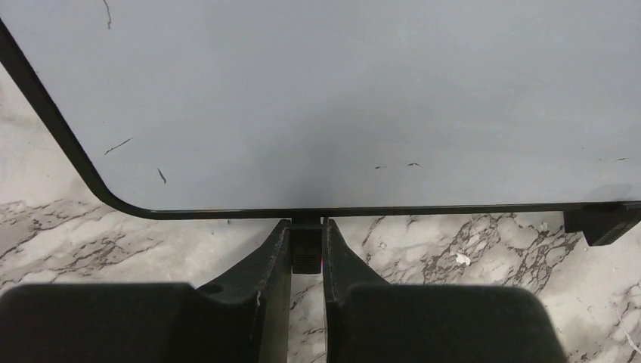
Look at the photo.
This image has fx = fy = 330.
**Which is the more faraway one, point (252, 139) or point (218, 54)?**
point (252, 139)

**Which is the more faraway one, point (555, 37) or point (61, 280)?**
point (61, 280)

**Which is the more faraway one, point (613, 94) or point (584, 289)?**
point (584, 289)

